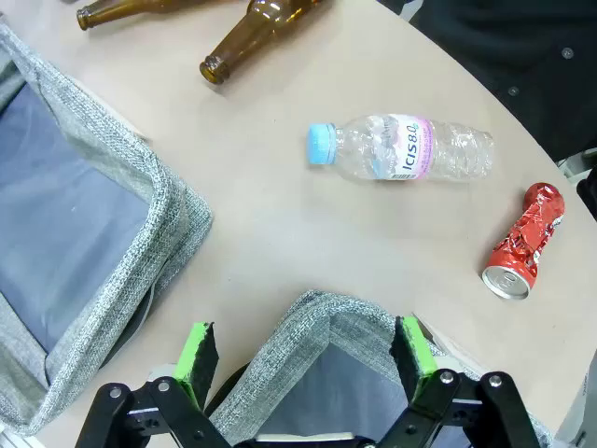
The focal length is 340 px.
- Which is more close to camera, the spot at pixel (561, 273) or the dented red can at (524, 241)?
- the dented red can at (524, 241)
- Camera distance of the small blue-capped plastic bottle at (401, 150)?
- approximately 26.2 centimetres
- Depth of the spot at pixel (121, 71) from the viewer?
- approximately 26.8 centimetres
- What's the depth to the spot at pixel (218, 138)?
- approximately 27.2 centimetres
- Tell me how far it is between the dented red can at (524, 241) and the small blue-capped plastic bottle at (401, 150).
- approximately 15.0 centimetres
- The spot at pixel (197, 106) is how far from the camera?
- approximately 27.4 centimetres
